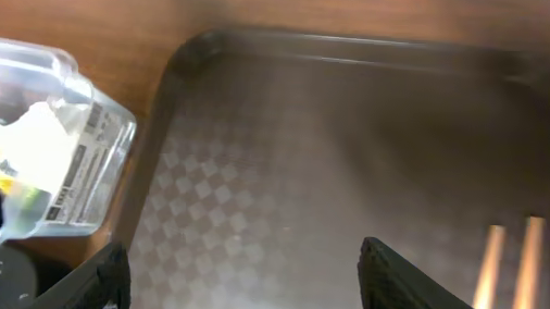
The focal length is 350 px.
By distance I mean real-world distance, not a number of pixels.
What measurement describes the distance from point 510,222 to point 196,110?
0.762ft

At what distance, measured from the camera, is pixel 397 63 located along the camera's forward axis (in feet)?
0.869

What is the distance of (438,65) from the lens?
0.843ft

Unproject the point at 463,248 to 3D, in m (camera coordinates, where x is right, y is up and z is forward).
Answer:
(0.114, -0.057, 0.225)

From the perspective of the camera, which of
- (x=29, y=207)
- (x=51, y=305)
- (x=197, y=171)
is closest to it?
(x=51, y=305)

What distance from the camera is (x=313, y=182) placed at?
0.255 meters

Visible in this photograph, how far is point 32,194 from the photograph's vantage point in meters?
0.203

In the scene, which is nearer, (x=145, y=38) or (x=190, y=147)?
(x=190, y=147)

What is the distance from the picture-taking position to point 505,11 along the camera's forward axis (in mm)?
260

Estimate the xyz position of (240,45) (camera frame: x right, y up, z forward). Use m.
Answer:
(-0.030, 0.094, 0.297)

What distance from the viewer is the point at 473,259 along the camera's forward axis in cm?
22.2

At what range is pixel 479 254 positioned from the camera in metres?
0.222

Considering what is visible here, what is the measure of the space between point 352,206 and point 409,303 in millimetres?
179

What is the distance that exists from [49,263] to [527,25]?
41.2 cm

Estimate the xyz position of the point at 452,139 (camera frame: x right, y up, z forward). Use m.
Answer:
(0.117, 0.010, 0.243)

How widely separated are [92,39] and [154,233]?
0.706 ft

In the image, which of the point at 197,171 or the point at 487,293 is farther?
the point at 197,171

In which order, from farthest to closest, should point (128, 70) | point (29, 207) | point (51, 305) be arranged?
point (128, 70) → point (29, 207) → point (51, 305)

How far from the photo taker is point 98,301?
67 millimetres

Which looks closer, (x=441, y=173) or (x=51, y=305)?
(x=51, y=305)

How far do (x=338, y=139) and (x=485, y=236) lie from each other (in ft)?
0.352

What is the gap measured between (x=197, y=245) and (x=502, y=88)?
238mm

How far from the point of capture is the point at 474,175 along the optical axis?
234mm
